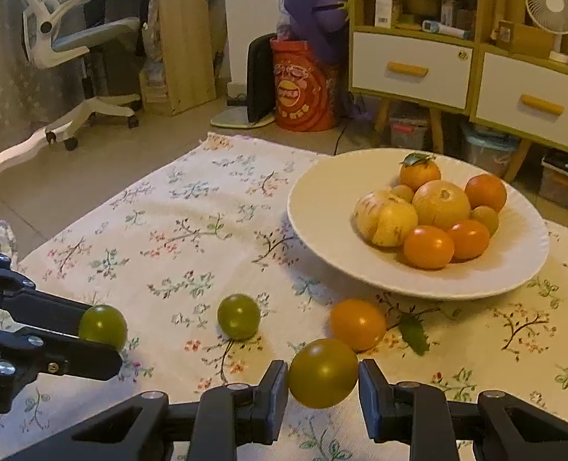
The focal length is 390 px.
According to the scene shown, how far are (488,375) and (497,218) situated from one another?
0.136 m

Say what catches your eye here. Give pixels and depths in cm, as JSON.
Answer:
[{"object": "bowl", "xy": [321, 233], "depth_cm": 28.2}, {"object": "yellow-green tomato", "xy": [323, 372], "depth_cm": 14.1}]

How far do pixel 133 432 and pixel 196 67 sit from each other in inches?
75.51

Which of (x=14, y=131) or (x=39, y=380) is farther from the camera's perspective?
(x=14, y=131)

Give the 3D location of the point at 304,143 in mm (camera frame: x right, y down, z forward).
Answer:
(68, -298, 1312)

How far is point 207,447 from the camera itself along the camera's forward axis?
66 mm

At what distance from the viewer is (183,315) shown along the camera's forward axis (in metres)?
0.266

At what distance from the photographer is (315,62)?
125.4 cm

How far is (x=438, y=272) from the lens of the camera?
26.5cm

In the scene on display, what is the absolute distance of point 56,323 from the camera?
17.4cm

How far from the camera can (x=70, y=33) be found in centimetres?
170.6

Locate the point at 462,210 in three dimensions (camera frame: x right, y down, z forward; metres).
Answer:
(0.141, -0.019, 0.288)

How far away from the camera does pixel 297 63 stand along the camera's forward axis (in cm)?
126.9

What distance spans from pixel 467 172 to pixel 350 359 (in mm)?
273

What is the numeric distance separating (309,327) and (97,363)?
0.463 feet

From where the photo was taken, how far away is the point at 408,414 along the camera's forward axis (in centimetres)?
9.1

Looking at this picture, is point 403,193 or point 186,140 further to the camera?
point 186,140

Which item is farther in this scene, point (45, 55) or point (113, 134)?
point (113, 134)
